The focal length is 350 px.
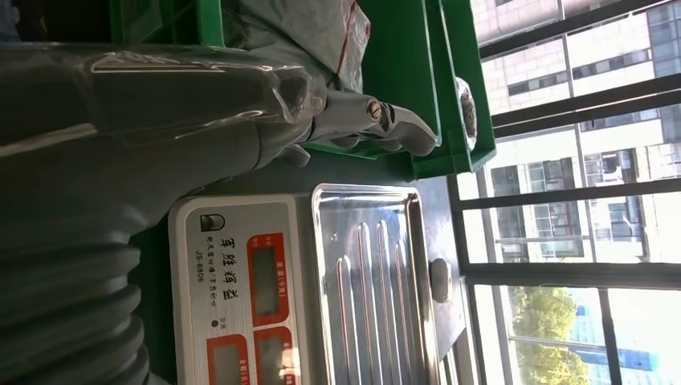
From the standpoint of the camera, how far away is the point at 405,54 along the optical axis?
492 mm

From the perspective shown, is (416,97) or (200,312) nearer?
(200,312)

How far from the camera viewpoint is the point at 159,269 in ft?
0.822

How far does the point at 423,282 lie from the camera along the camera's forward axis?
440 millimetres

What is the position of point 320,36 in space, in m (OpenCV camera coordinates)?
(-0.020, -0.144, 0.311)

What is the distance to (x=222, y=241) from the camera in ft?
0.854

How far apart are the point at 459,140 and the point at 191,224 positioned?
45.4cm

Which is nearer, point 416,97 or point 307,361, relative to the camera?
point 307,361

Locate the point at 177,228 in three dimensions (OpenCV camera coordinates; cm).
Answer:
(-11.9, 2.4, 24.9)

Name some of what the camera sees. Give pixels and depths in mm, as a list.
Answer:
- scale [265, 289]: 267 mm

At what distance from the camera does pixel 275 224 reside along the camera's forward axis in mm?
275

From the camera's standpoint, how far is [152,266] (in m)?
0.249

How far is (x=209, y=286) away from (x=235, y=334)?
4.0 cm

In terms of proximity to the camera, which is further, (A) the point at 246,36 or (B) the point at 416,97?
(B) the point at 416,97

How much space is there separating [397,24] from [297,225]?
0.366 m

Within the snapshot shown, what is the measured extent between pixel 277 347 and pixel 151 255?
117 millimetres

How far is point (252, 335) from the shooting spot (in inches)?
10.22

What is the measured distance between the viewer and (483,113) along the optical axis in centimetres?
72.5
